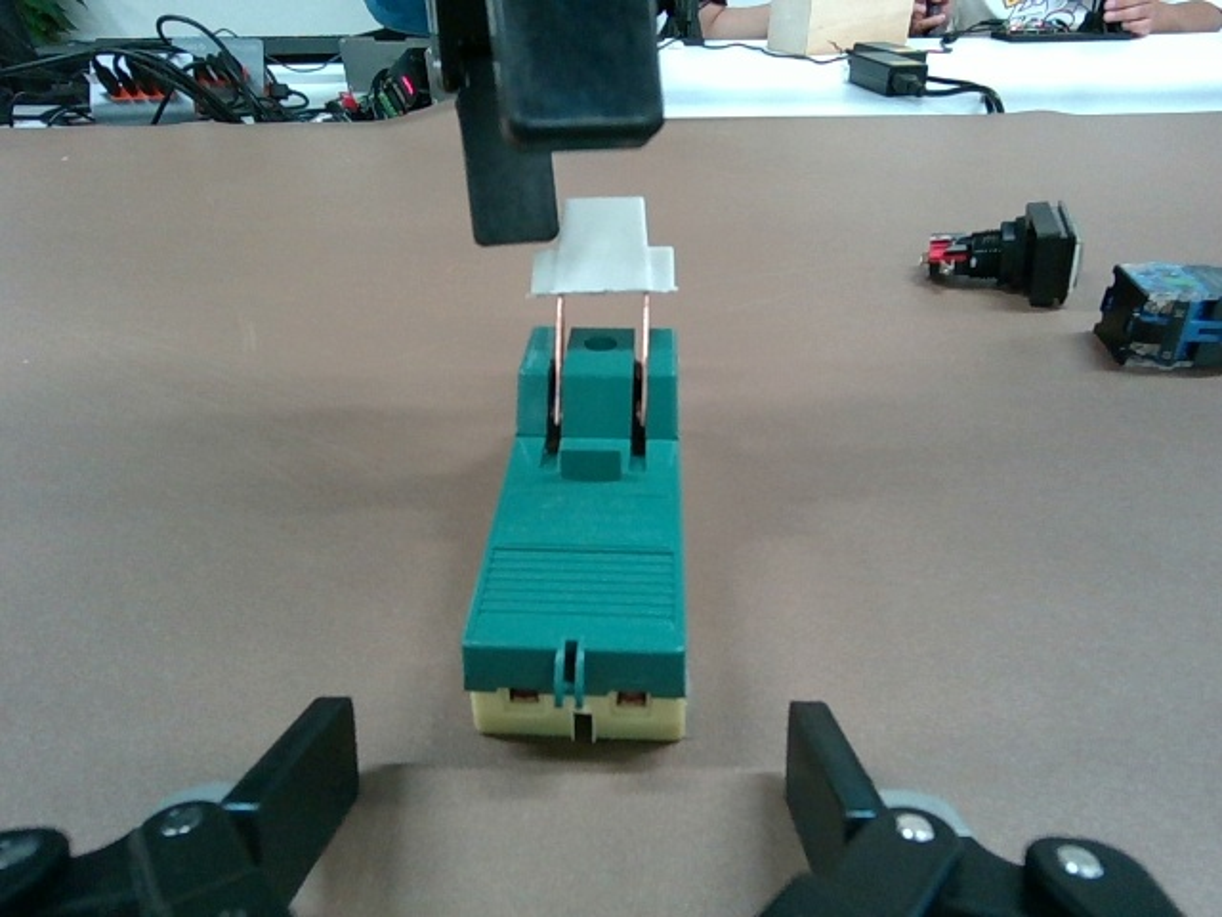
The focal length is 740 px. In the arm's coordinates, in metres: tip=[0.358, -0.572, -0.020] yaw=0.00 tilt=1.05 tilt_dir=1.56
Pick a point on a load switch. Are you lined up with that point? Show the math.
Load switch: pixel (575, 556)
Where the gripper would land, going straight down: (570, 746)
Error right in the image ~ 0.003 m
Error up in the image ~ 0.019 m
Image right, in the arm's axes = (cos(yaw), sin(yaw)) = (cos(0.00), sin(0.00)) = (1.000, 0.000)
Image up, in the arm's axes = (-sin(yaw), cos(yaw)) = (0.000, 1.000)
Move = error right * image right + error up * image up = 0.003 * (1.000, 0.000) + 0.019 * (0.000, 1.000) = (0.003, 0.019) m
Target = tip + move = (0.358, -0.572) + (0.003, 0.019) = (0.361, -0.553) m
Distance to move = sqrt(0.003**2 + 0.019**2) = 0.019 m
Lined up (within 0.02 m)? 0.019 < 0.02, so yes
